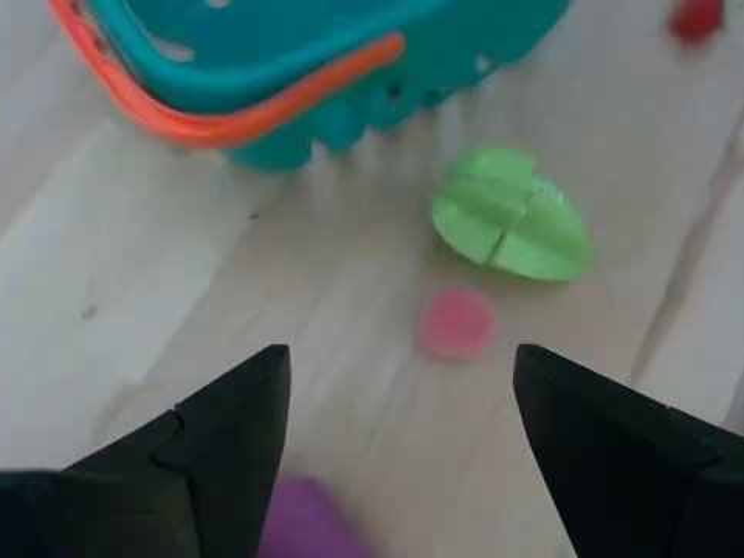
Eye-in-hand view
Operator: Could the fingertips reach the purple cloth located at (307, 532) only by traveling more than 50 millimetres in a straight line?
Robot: yes
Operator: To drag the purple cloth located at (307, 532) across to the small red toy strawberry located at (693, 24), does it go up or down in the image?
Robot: up
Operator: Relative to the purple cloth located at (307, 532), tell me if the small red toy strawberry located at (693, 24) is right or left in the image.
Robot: right
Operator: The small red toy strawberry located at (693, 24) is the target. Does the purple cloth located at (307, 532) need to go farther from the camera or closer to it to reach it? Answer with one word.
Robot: farther
